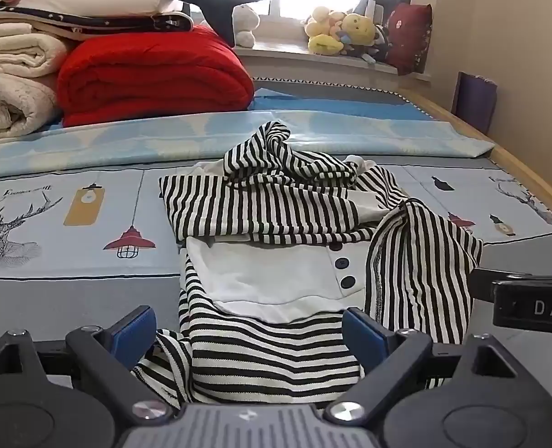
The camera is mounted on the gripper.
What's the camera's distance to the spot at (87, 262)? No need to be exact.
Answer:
43cm
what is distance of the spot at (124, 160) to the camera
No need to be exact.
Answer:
68cm
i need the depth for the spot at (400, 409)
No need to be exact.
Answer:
6cm
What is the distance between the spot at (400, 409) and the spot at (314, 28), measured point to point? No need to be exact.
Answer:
173cm
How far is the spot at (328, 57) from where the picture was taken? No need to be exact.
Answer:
141cm
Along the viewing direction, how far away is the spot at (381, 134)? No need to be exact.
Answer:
97cm
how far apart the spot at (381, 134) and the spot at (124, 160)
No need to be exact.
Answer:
72cm
